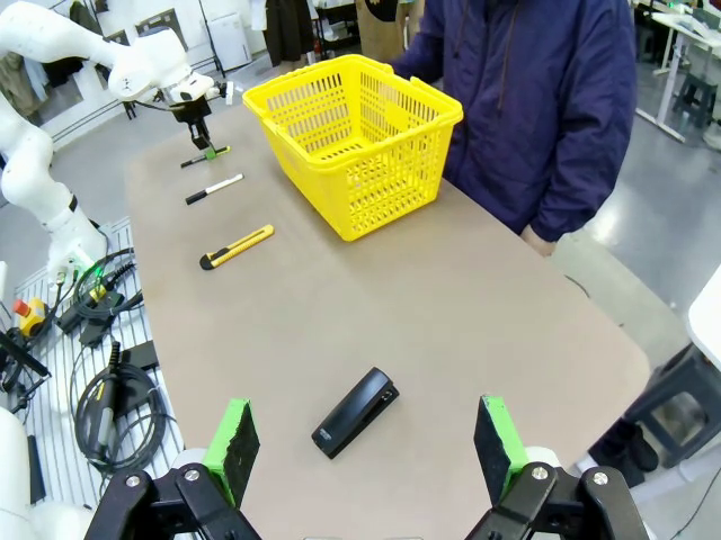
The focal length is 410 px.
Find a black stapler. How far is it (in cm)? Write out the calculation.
Position in the image: (374, 393)
Opposite edges: (319, 447), (389, 378)
Size in pixels = √((389 − 319)² + (447 − 378)²) = 98 px
Actual size ≈ 11.3 cm
Depth = focal length × actual size ÷ size in pixels = 410 × 11.3 ÷ 98 = 47.3 cm
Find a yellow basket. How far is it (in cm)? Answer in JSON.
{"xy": [358, 135], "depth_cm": 85.7}
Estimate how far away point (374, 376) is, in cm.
46.2
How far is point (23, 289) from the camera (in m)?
0.952
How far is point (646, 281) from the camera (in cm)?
159.5
